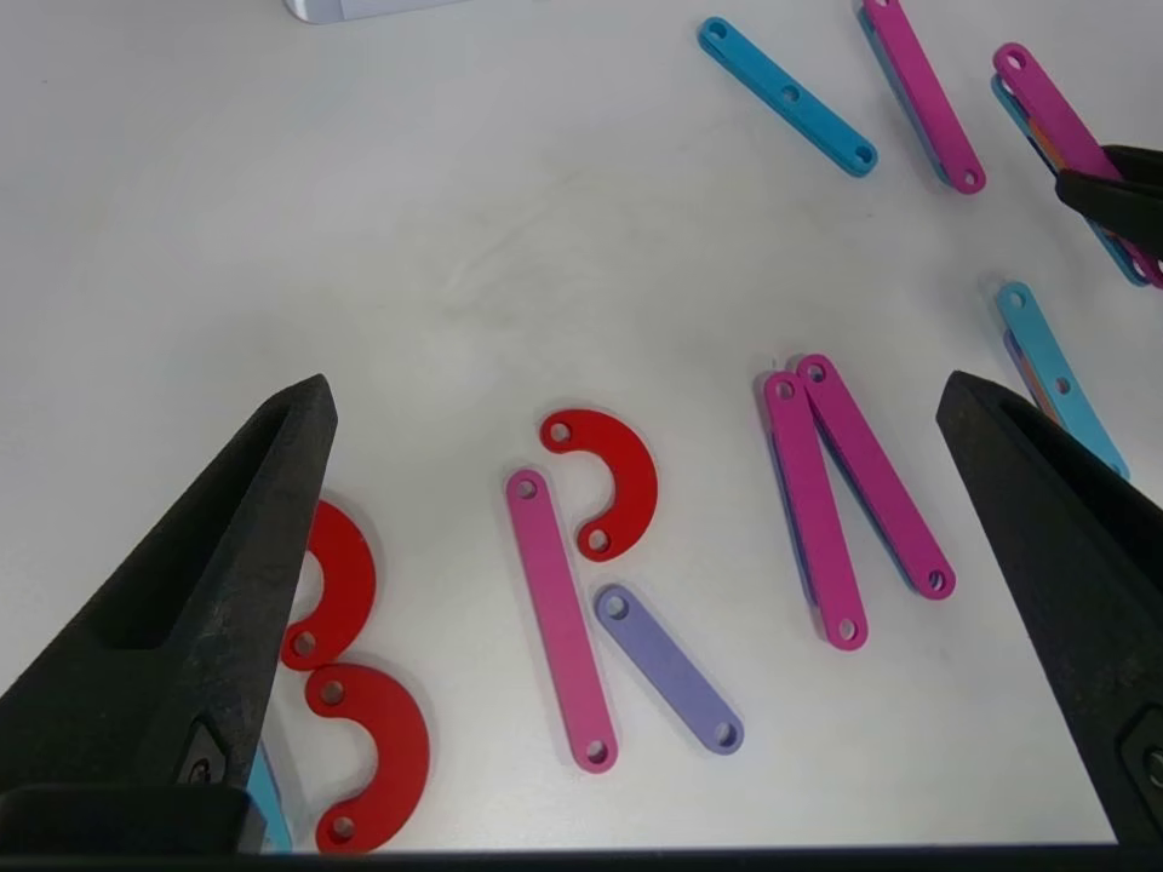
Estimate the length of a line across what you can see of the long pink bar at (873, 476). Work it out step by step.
True size ~ 13.1 cm
Endpoints: (804, 357), (943, 597)
Size in the image = sqrt((943 - 804)**2 + (597 - 357)**2) = 277 px
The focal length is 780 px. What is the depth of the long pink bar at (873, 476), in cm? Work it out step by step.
Distance from the camera = focal length * true size / size in the image = 780 * 13.1 / 277 = 36.9 cm
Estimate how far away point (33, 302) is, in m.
0.319
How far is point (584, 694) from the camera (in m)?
0.323
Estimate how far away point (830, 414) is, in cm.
37.0
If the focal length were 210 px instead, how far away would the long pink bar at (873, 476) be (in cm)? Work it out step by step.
Distance from the camera = focal length * true size / size in the image = 210 * 13.1 / 277 = 9.9 cm
